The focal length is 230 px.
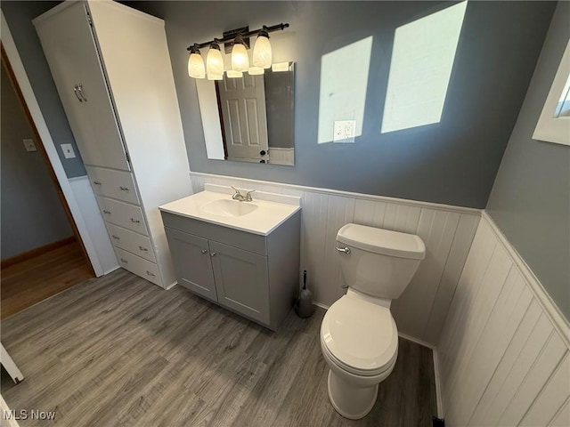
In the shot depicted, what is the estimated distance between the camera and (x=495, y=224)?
99cm

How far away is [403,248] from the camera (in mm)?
1181

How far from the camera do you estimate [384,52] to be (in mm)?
1124

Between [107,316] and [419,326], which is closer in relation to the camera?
[419,326]

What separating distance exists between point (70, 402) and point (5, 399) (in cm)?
37

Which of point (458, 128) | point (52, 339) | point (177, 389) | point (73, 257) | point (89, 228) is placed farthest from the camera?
point (73, 257)

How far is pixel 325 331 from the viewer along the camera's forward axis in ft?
3.68

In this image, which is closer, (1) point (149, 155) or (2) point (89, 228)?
(1) point (149, 155)

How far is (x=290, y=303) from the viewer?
5.84 ft

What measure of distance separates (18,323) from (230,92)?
7.71 ft

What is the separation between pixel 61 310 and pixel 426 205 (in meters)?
2.77

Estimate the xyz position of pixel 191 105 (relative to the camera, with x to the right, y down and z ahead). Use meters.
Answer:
(-0.74, -0.86, 1.83)

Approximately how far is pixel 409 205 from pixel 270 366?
1.27 m

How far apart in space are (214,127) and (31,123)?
1.36 meters

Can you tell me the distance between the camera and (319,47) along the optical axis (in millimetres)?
1257

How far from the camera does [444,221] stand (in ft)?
4.05

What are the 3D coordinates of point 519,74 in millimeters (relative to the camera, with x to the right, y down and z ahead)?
(947, -562, 927)

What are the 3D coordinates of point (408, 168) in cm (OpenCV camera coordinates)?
(66, -24, 124)

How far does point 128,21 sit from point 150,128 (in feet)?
2.12

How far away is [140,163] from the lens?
5.63 feet

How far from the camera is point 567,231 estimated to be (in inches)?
22.4

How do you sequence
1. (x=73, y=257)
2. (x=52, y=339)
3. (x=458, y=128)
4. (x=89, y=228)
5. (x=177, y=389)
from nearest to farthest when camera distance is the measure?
(x=458, y=128), (x=177, y=389), (x=52, y=339), (x=89, y=228), (x=73, y=257)

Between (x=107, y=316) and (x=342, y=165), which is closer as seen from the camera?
(x=342, y=165)
